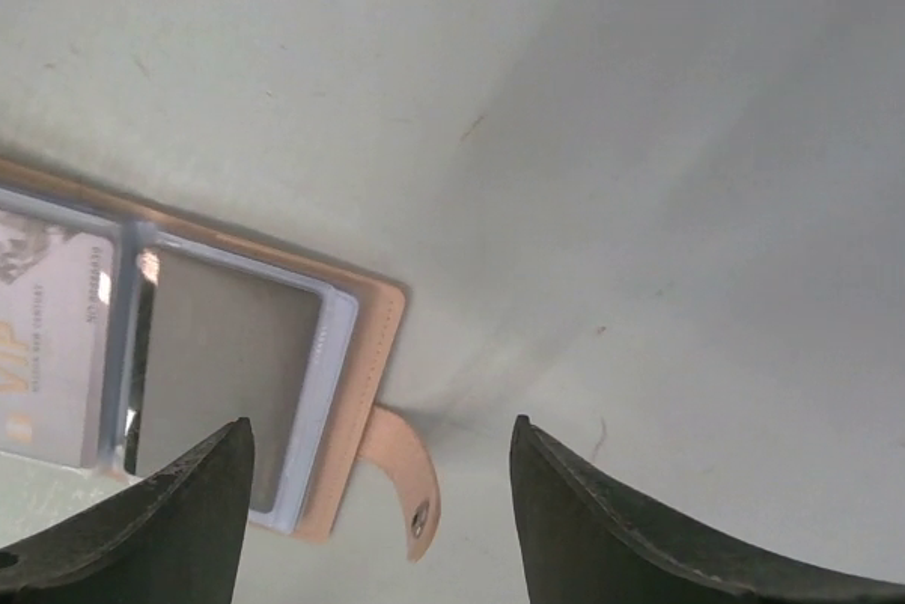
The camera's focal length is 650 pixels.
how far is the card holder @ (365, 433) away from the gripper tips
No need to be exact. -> 0.07 metres
